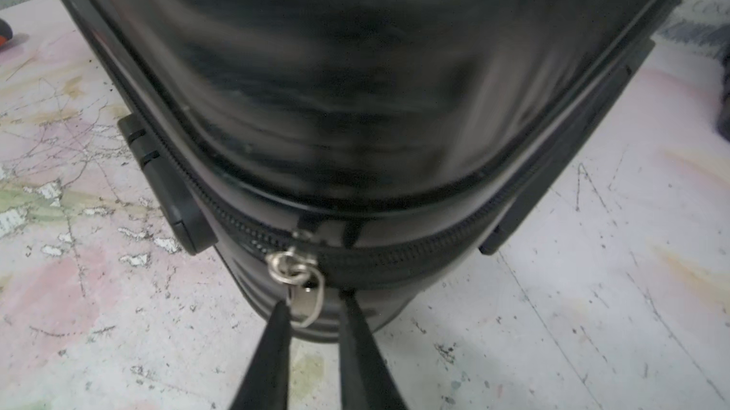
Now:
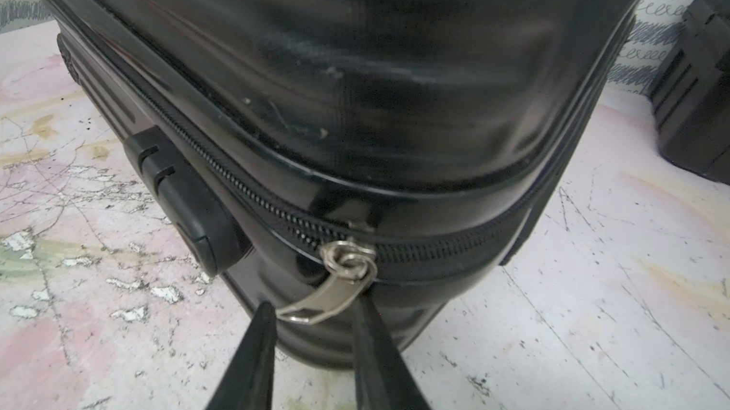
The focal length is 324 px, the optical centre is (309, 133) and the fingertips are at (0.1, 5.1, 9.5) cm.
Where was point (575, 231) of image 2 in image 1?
[586, 212]
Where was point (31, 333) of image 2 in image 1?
[56, 268]
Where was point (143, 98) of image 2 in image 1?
[120, 87]
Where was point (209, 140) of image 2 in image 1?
[168, 137]
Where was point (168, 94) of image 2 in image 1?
[137, 88]
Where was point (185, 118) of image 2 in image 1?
[150, 112]
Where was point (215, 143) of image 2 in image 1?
[172, 142]
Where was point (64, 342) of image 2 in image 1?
[81, 278]
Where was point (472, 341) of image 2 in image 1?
[447, 311]
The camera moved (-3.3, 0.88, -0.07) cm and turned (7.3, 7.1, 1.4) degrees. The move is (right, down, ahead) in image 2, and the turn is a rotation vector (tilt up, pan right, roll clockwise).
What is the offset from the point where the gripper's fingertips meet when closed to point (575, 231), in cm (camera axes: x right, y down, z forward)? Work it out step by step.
In image 1: (586, 212)
Lens distortion: small
With the camera's turn undone = (586, 212) rotated by (-7.3, -7.1, -1.4) degrees = (533, 242)
Parallax in x = 533 − 575 = -42 px
Pixels from centre = 533 − 309 = 224 px
Depth = (focal length × move right − pixels from centre × move ahead) / parallax = (324 × (-3.3) − 224 × (-0.07)) / (-42) = (-1069.2 − (-15.68)) / (-42) = -1053.52 / (-42) = 25.1 cm
Right of the camera ≈ 20.7 cm
Down from the camera ≈ 7.1 cm
From the fingertips = (right, down, depth) − fingertips = (20.7, 7.1, 25.1) − (0.1, 5.1, 9.5) = (20.6, 2.0, 15.6) cm
Between the fingers? no
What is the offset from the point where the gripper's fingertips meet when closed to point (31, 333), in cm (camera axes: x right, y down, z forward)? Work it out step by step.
In image 1: (56, 268)
Lens distortion: small
With the camera's turn undone = (56, 268) rotated by (-7.3, -7.1, -1.4) degrees = (-34, 348)
Parallax in x = -34 − 31 = -65 px
Pixels from centre = -34 − 309 = -343 px
Depth = (focal length × move right − pixels from centre × move ahead) / parallax = (324 × (-3.3) − (-343) × (-0.07)) / (-65) = (-1069.2 − 24.01) / (-65) = -1093.21 / (-65) = 16.8 cm
Right of the camera ≈ -14.5 cm
Down from the camera ≈ 9.7 cm
From the fingertips = (right, down, depth) − fingertips = (-14.5, 9.7, 16.8) − (0.1, 5.1, 9.5) = (-14.6, 4.6, 7.3) cm
Between the fingers? no
